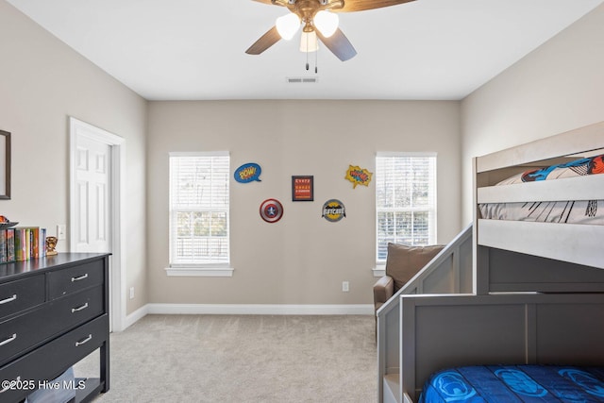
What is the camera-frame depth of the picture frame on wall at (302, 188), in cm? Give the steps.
Edge pixels: (302, 175), (302, 201)
Real span across the line of sight ≈ 32.5 cm
Span in pixels = 201 - 175 = 26 px
Focal length ≈ 360 px
Distance = focal length * real span / span in pixels = 360 * 32.5 / 26 = 450.0 cm
